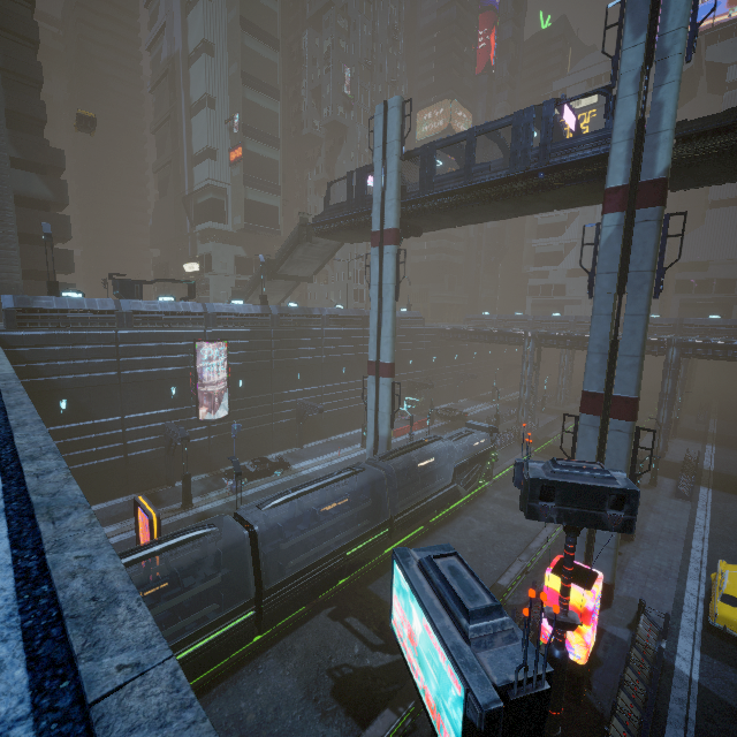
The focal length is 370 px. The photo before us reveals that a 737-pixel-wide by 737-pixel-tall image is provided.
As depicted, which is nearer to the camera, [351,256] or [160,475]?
[160,475]

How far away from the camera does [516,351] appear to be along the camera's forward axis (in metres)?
75.4

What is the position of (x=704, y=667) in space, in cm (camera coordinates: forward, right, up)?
(1462, 1332, -1185)

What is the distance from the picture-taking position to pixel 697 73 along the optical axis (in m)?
67.6

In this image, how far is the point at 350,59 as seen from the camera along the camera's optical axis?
55500 millimetres

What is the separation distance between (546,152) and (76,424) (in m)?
32.2

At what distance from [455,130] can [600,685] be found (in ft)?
288

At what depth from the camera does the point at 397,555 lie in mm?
6398

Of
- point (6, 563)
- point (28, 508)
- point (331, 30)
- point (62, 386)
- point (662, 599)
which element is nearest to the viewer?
point (6, 563)

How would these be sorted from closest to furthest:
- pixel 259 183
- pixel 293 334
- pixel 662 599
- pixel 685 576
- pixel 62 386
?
pixel 662 599 < pixel 685 576 < pixel 62 386 < pixel 293 334 < pixel 259 183

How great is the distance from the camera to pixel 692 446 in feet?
134

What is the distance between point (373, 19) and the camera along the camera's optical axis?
190ft

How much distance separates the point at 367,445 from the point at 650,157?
73.6ft

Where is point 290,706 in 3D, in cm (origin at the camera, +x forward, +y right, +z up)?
(1380, -291, -1265)

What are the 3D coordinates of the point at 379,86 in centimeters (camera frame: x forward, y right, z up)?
(5978, 177, 4568)

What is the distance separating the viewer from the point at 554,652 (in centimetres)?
1070

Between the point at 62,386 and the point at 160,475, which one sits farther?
the point at 160,475

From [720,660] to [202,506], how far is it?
2813 centimetres

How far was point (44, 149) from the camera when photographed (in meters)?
31.7

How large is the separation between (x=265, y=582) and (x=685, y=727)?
52.8 feet

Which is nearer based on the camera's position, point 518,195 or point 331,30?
point 518,195

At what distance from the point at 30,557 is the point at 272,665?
17616mm

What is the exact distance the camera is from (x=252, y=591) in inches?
577
